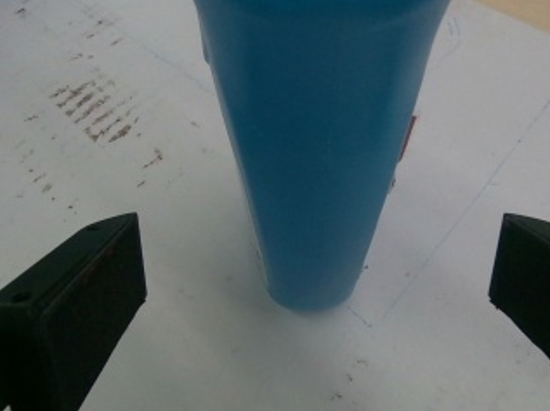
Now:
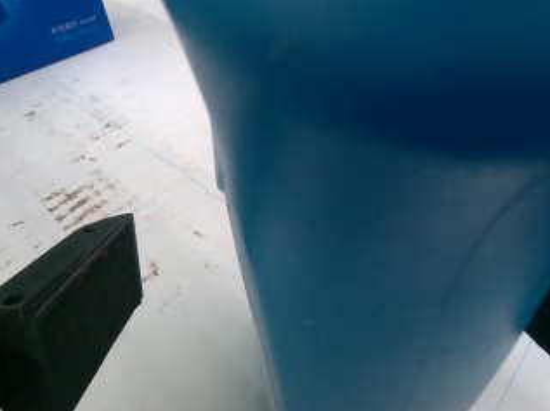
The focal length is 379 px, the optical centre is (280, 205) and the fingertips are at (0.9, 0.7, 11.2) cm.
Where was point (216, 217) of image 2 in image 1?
[209, 109]
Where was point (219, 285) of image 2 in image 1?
[215, 167]
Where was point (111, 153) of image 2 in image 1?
[108, 51]
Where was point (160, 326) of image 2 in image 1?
[167, 200]
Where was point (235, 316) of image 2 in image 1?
[229, 191]
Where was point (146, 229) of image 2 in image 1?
[147, 122]
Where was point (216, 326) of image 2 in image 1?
[213, 199]
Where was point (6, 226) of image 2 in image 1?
[22, 120]
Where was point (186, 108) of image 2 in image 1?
[174, 3]
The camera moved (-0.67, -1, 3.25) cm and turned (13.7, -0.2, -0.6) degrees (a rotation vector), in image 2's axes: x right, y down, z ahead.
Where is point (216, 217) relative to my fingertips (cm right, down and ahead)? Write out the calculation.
Match in image 1: (209, 109)
Lens distortion: small
Without the rotation = (209, 109) rotated by (-13.7, 0.2, 0.6) degrees = (213, 201)
Disparity in y = 201 - 217 = -16 px
Pixels from centre = 201 - 205 = -4 px
Depth = (focal length × move down - pixels from centre × move ahead) / disparity = (379 × (-1) - (-4) × 3.25) / (-16) = (-379 - (-13)) / (-16) = -366 / (-16) = 22.9 cm
Right of the camera = (x - centre x) × depth / focal length = (216 - 280) × 22.9 / 379 = -3.9 cm
Down from the camera = (y - centre y) × depth / focal length = (217 - 205) × 22.9 / 379 = 0.7 cm
From the fingertips = (right, down, depth) - fingertips = (-3.9, 0.7, 22.9) - (0.9, 0.7, 11.2) = (-4.8, 0.0, 11.7) cm
Between the fingers? no
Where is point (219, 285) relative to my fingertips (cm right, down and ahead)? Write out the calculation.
Match in image 1: (215, 167)
Lens distortion: small
Without the rotation = (215, 167) rotated by (-13.7, 0.2, 0.6) degrees = (216, 257)
Disparity in y = 257 - 285 = -28 px
Pixels from centre = 257 - 205 = 52 px
Depth = (focal length × move down - pixels from centre × move ahead) / disparity = (379 × (-1) - 52 × 3.25) / (-28) = (-379 - 169) / (-28) = -548 / (-28) = 19.6 cm
Right of the camera = (x - centre x) × depth / focal length = (219 - 280) × 19.6 / 379 = -3.2 cm
Down from the camera = (y - centre y) × depth / focal length = (285 - 205) × 19.6 / 379 = 4.1 cm
From the fingertips = (right, down, depth) - fingertips = (-3.2, 4.1, 19.6) - (0.9, 0.7, 11.2) = (-4.1, 3.4, 8.4) cm
Between the fingers? no
